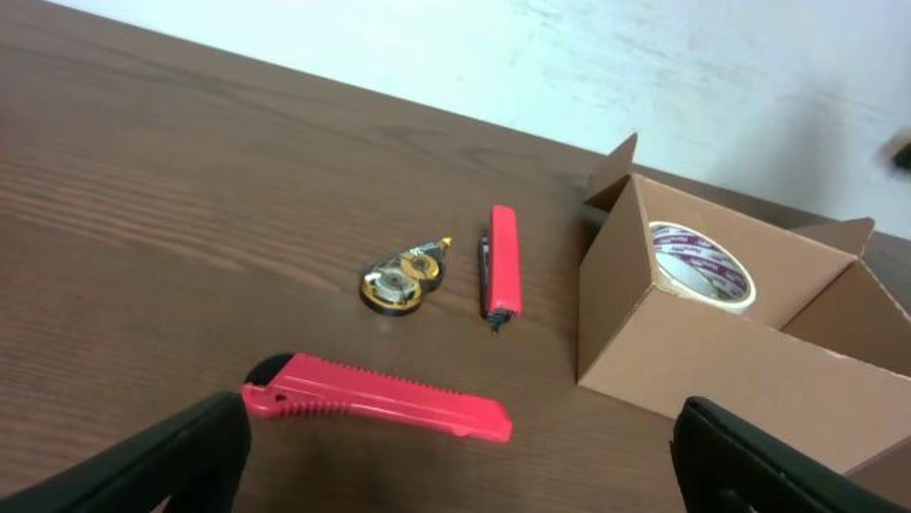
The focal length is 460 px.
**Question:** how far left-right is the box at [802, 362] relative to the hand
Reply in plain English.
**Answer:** To line the gripper up with the box, it needs to move 185mm to the right.

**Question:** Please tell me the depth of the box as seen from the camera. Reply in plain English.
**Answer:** The range from the camera to the box is 247mm.

